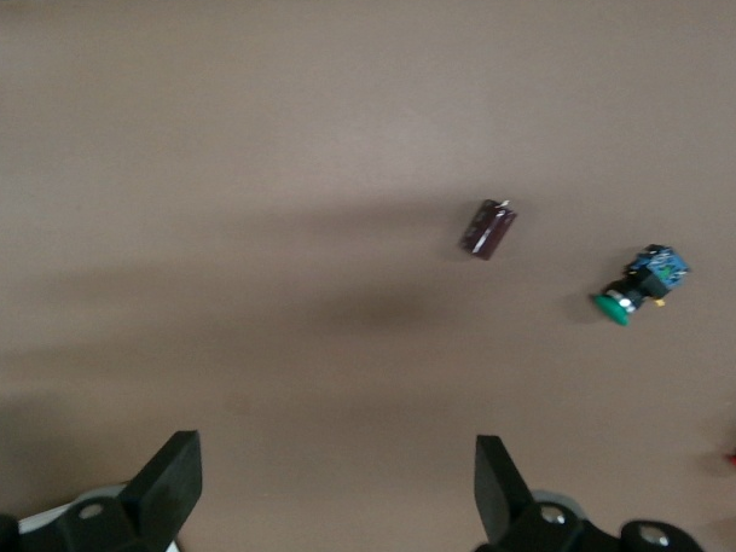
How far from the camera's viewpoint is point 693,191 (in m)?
0.426

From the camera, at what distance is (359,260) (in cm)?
46.4

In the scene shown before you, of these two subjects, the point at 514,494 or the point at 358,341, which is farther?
the point at 358,341

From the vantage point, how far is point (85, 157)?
46.0 centimetres

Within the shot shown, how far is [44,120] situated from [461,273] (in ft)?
1.426

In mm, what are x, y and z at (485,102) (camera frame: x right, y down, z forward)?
(107, -158, 422)

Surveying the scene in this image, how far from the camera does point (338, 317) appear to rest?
1.569 ft

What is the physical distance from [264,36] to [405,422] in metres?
0.405

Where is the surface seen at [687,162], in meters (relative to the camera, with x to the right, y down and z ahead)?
(0.292, -0.104, 0.421)

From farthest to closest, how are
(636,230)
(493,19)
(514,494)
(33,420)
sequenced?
(33,420) > (636,230) > (493,19) > (514,494)

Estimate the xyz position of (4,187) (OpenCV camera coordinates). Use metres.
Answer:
(-0.369, -0.090, 0.473)

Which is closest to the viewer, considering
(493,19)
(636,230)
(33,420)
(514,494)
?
(514,494)

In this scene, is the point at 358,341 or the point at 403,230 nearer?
the point at 403,230

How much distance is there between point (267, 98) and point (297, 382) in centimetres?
28.7

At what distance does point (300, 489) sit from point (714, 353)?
45.8 centimetres

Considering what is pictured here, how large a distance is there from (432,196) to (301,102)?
0.493ft

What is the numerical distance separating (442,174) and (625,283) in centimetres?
20.0

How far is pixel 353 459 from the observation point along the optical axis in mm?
514

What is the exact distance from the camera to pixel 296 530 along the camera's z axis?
54.0 cm

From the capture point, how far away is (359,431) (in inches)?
19.92

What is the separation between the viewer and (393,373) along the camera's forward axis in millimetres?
488

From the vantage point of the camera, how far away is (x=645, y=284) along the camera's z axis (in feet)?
1.385

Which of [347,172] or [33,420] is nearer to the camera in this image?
[347,172]
